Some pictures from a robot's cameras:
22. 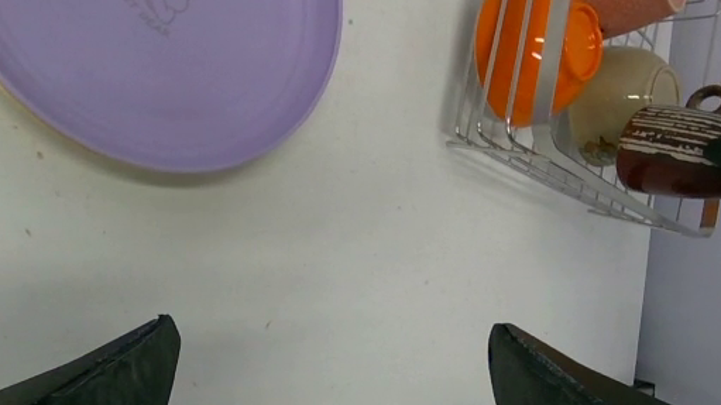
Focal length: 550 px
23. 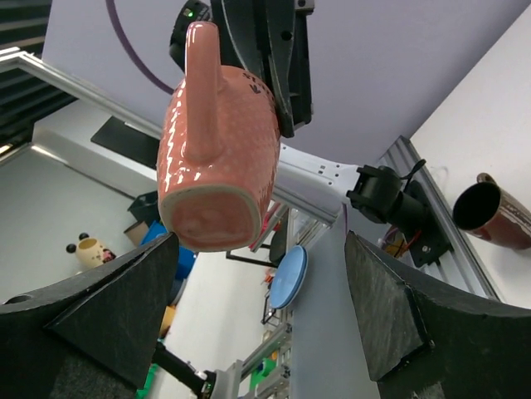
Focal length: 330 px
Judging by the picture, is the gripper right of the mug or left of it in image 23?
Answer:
left
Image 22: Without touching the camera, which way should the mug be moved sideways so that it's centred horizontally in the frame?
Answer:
left
